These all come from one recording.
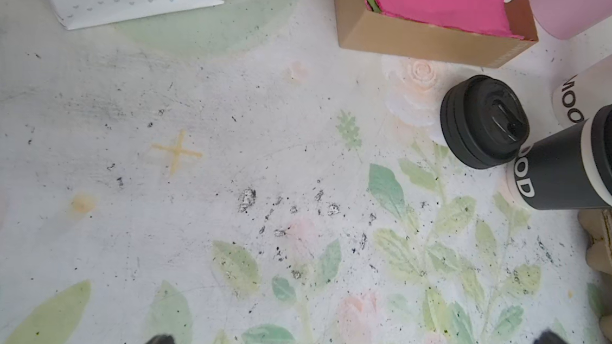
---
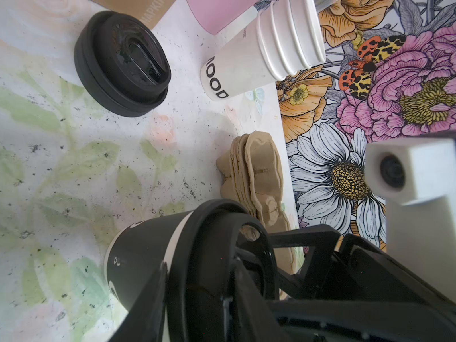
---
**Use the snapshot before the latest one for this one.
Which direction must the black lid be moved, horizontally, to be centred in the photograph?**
Left

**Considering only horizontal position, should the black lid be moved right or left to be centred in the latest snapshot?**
Right

